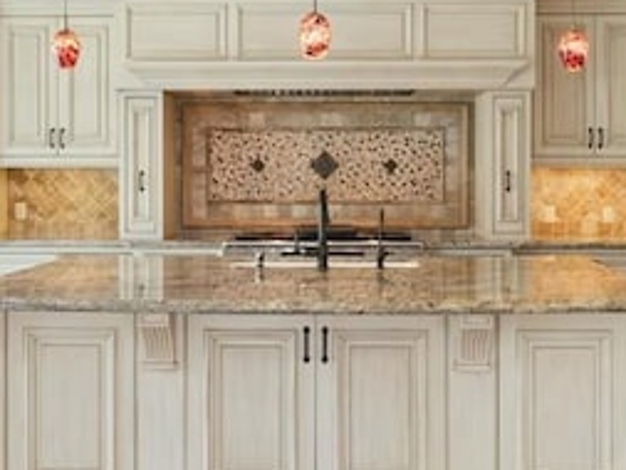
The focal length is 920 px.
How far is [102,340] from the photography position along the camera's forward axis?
337cm

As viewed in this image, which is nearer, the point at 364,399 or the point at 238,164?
the point at 364,399

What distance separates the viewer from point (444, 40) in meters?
5.68

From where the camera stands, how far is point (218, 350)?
11.1 feet

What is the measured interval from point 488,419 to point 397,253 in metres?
2.26

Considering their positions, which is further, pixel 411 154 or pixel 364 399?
pixel 411 154

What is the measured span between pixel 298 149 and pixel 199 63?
3.49 ft

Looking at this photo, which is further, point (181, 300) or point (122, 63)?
point (122, 63)

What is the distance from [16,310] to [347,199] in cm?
350

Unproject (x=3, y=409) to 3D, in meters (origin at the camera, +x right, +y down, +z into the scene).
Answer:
(-1.12, 0.63, 3.38)

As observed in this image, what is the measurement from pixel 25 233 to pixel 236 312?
3.85m

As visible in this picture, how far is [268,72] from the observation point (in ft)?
18.7

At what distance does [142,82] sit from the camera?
5782 millimetres

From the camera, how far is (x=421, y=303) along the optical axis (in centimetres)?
294

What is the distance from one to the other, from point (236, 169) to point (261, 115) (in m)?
0.42

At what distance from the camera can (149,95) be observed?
19.2ft

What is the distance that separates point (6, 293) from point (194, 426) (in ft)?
2.70

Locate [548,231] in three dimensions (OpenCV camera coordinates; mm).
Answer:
(1633, -33, 6409)

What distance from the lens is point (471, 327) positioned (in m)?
3.30

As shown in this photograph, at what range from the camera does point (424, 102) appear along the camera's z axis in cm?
631

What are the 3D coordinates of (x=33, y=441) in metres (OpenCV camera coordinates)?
(-1.02, 0.75, 3.40)
